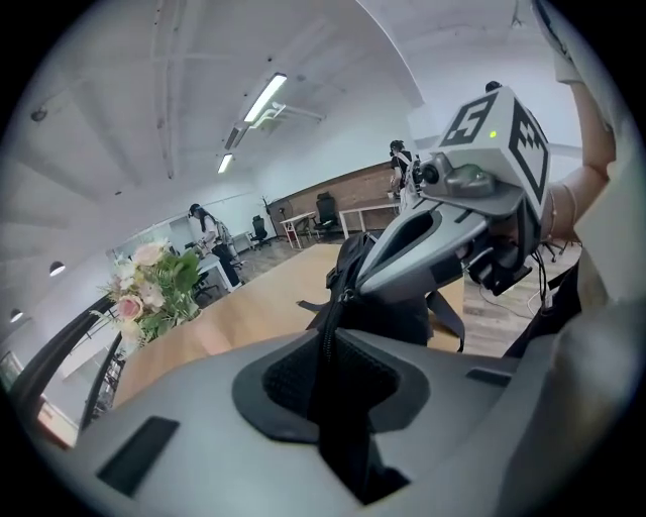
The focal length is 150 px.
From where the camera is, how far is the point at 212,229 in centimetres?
211.9

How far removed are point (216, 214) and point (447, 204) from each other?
5.88 m

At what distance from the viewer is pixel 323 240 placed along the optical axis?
11.765 ft

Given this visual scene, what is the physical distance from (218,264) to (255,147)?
3.70 meters

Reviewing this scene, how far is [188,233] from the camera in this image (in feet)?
13.35

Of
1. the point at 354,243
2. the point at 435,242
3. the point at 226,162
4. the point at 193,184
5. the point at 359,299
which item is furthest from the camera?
the point at 193,184

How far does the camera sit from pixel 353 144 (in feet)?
8.32

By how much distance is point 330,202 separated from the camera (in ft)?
11.07

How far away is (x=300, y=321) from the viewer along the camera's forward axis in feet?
1.21

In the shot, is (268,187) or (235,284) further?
(268,187)

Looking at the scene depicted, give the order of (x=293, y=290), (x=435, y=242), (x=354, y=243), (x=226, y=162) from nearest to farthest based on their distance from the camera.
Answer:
(x=435, y=242) → (x=354, y=243) → (x=293, y=290) → (x=226, y=162)

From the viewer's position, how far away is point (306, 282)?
1.795 feet

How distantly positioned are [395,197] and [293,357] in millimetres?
2863

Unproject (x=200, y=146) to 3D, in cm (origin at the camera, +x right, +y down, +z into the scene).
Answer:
(-315.7, -282.2, 276.1)

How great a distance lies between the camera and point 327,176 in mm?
3202

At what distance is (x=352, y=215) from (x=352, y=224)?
21.7 centimetres

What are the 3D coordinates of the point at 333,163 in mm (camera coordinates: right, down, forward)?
(218, -2004, 2959)

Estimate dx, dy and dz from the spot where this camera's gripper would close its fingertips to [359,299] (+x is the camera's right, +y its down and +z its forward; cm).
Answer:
(2.2, -1.8, 1.3)

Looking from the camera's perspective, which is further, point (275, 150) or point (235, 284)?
point (275, 150)

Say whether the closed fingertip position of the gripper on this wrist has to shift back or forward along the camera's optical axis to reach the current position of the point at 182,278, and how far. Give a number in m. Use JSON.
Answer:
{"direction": "forward", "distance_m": 0.123}

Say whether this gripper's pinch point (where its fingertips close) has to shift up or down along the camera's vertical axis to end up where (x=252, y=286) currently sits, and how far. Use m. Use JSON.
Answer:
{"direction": "down", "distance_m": 0.080}

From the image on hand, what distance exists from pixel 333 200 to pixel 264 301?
3247mm

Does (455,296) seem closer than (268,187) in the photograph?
Yes

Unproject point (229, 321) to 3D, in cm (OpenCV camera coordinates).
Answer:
(-30.8, 21.4, 43.3)

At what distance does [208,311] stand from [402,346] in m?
0.71

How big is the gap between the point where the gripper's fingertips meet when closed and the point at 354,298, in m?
0.03

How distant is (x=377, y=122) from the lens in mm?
2084
